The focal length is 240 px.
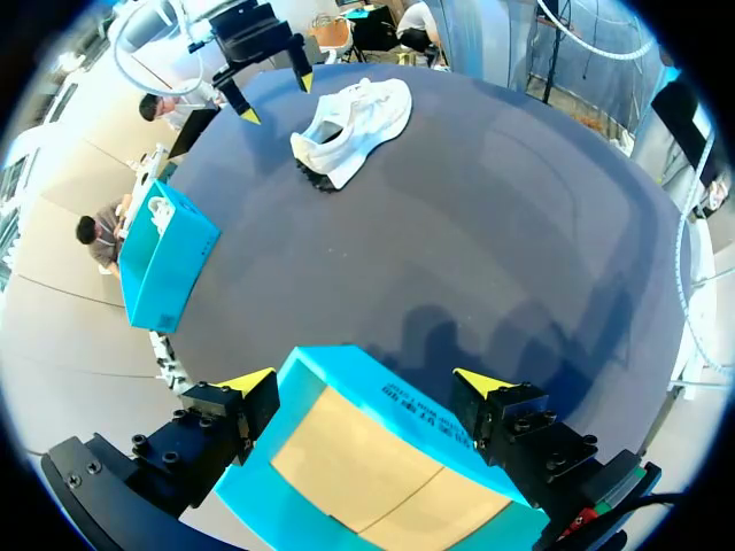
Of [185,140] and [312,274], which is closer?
[312,274]

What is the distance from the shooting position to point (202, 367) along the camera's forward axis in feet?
1.398

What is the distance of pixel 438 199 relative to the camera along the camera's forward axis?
350mm

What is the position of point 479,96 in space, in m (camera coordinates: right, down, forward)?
(0.248, -0.400, 0.370)

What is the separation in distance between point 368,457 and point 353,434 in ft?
0.144

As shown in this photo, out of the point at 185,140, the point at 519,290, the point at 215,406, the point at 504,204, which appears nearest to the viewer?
the point at 215,406

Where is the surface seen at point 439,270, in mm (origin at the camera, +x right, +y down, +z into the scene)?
(102, -15, 326)

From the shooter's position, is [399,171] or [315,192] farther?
[315,192]

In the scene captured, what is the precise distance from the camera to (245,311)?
414 mm

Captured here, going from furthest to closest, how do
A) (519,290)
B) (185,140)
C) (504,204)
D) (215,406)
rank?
(185,140)
(504,204)
(519,290)
(215,406)

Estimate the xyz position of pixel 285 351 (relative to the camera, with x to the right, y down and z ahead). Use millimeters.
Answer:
(-130, 115, 370)

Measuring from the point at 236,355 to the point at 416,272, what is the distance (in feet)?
1.178

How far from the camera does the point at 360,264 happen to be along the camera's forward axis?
1.195 feet

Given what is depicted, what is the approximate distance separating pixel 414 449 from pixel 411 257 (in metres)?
0.276

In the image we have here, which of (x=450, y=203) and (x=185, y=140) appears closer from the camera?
(x=450, y=203)

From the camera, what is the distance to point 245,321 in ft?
1.344

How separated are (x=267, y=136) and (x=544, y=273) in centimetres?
70.0

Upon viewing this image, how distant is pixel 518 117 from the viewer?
13.17 inches

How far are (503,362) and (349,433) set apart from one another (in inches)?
9.39

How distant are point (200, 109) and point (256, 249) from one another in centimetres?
127.6

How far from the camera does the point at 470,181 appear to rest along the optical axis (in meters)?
0.339

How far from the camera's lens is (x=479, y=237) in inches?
12.51

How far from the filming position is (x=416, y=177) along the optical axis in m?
0.369
